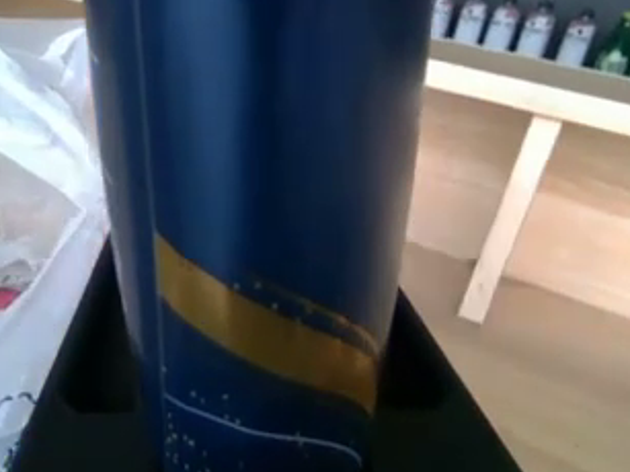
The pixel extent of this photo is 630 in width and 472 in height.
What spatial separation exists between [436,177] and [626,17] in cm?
159.5

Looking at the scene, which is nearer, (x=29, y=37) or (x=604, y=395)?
(x=29, y=37)

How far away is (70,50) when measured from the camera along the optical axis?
0.394 m

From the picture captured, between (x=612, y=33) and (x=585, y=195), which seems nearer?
(x=585, y=195)

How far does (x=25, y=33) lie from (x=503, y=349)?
382 millimetres

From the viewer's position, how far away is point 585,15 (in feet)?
6.447

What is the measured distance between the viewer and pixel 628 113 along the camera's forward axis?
0.471 meters

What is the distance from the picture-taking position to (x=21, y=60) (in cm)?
36.2

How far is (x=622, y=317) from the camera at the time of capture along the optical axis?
58.4cm

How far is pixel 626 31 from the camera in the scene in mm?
1937

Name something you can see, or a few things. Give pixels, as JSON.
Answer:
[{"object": "tube", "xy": [267, 152]}]

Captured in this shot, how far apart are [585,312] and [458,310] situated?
0.116 metres

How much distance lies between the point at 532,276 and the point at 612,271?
0.186 feet

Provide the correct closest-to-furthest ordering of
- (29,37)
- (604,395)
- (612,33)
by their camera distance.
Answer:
(29,37) → (604,395) → (612,33)

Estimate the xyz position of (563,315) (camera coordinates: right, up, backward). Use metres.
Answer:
(0.186, -0.061, -0.564)

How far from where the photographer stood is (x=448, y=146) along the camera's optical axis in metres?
0.579

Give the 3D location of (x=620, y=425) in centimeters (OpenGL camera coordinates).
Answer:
(18.3, -11.7, -45.6)

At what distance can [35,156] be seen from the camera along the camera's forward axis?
381 mm
